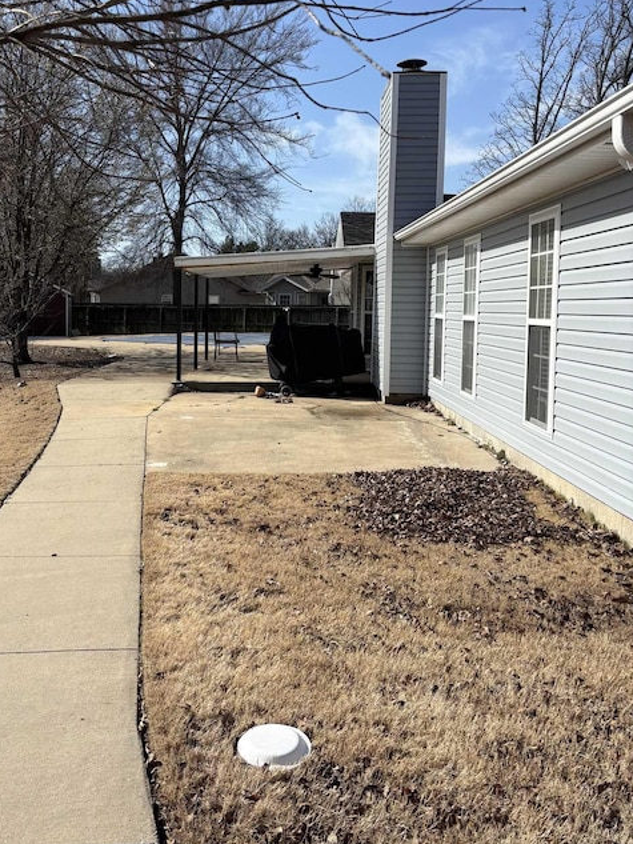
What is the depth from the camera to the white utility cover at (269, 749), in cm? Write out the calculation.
Opposite edges: (236, 746), (311, 746)
Real size parallel to the image plane ≈ 26.8 cm
Size in the image = 311 - 236 = 75 px
Focal length ≈ 760 px
Depth = focal length · real size / size in the image = 760 · 26.8 / 75 = 271.6 cm
